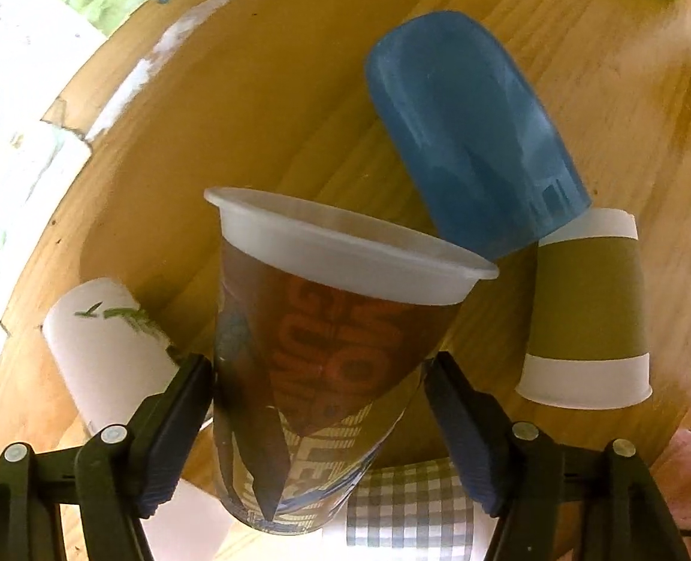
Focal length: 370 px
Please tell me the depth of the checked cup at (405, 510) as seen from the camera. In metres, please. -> 0.138 metres.
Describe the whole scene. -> A dark two-fingered gripper holds a translucent-rimmed cup with a dark printed design above a wooden surface. Around it lie other cups, including a blue one, a white one with an olive band, a white one with green marks and one with a grey checked pattern. Some pale material shows beyond the wood at the upper left.
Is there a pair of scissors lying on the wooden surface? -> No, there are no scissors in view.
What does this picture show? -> It shows a gripper holding a printed cup over a wooden surface with several other cups scattered on it.
